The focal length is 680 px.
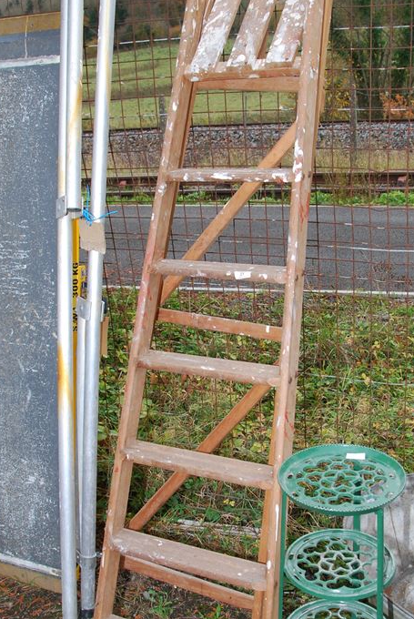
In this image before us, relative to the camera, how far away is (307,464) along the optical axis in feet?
7.25

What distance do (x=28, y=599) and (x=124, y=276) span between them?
187 inches

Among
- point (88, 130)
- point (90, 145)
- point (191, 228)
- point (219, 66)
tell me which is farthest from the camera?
point (191, 228)

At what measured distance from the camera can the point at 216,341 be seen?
4737mm

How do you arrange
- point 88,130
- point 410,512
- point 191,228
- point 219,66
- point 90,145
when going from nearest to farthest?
point 219,66, point 410,512, point 90,145, point 88,130, point 191,228

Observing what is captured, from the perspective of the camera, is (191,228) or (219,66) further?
(191,228)

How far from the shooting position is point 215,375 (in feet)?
7.45

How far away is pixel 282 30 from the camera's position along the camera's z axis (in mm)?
2356

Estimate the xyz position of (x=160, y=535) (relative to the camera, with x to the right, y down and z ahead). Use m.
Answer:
(-0.23, 1.12, 3.33)

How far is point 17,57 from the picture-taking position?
111 inches

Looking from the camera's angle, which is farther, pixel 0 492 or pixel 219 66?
pixel 0 492

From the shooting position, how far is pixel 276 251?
9.10 meters

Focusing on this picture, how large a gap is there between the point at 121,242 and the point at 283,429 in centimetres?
764

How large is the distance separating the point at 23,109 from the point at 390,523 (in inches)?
90.0

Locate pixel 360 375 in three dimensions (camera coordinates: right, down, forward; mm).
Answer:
(991, 425, 4333)

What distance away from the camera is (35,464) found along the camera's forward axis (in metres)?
2.96

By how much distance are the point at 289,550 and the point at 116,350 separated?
7.69 ft

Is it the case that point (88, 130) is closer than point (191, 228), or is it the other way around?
point (88, 130)

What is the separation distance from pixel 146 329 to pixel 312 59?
1077mm

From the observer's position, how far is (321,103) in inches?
103

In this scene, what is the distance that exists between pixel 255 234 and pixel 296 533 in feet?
24.9

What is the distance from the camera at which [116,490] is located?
244cm

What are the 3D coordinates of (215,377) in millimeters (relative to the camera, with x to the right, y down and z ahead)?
(28, 228, 2285)
